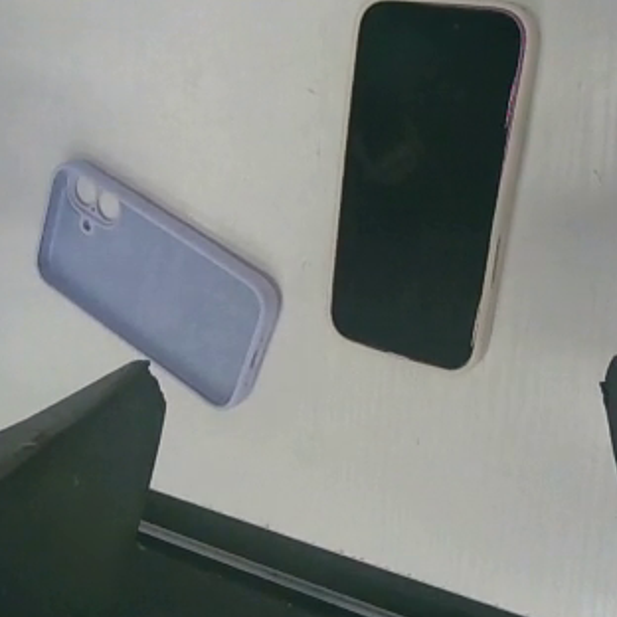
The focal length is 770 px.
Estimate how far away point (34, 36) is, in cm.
41.0
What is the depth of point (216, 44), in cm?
35.8
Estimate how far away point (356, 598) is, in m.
0.39
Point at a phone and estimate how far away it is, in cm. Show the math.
Location: (441, 68)
Edge pixels: (410, 359), (448, 3)
Span in the image = sqrt((448 - 410)**2 + (359 - 3)**2) = 358 px
Actual span ~ 14.5 cm
Depth = focal length * actual span / span in the image = 770 * 14.5 / 358 = 31.2 cm
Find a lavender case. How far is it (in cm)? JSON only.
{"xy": [143, 271], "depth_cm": 40.5}
